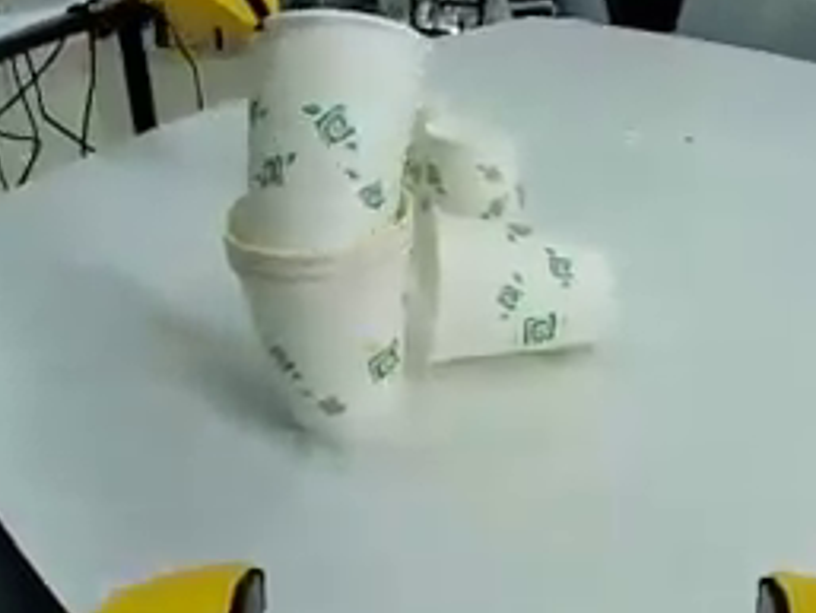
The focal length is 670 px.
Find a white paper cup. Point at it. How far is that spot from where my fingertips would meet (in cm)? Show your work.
Where the fingertips would meet: pixel (557, 528), depth: about 12.8 cm
White paper cup: pixel (328, 316), depth: about 23.7 cm
Forward = object depth - fingertip depth = 23.7 - 12.8 = 10.9 cm
Right of the fingertips: about -7.4 cm
Down from the fingertips: about -3.3 cm
Straight-line distance = sqrt(forward^2 + right^2 + down^2) = sqrt(10.9^2 + (-7.4)^2 + (-3.3)^2) = 13.6 cm
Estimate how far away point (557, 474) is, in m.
0.250
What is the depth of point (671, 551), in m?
0.216
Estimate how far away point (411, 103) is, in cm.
23.6
